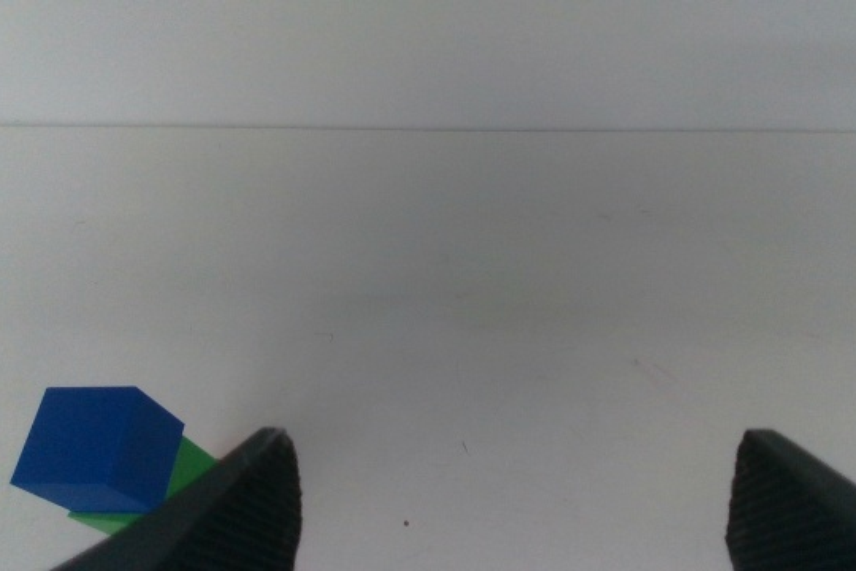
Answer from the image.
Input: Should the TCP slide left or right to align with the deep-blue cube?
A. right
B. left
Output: B
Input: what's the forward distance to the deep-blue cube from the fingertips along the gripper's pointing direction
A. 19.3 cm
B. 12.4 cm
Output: A
